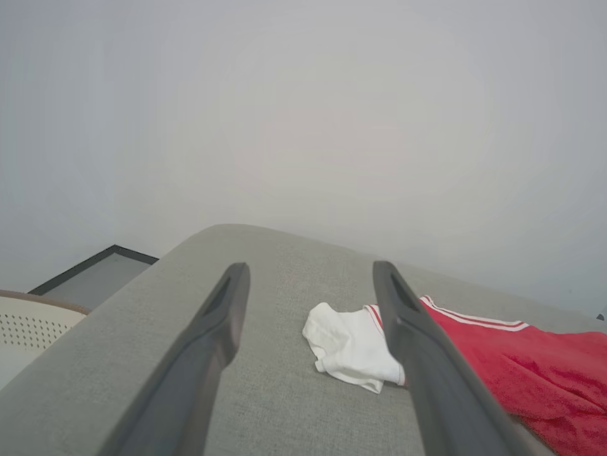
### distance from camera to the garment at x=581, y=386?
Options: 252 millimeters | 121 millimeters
252 millimeters

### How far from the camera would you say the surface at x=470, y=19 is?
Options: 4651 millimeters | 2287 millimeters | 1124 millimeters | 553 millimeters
553 millimeters

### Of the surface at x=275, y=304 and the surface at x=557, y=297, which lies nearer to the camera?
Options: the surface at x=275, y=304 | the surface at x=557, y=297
the surface at x=275, y=304

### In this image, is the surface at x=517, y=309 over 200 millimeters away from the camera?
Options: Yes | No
Yes

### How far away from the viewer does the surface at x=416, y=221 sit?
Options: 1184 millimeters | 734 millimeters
734 millimeters

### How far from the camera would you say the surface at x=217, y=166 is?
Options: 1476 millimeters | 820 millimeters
820 millimeters

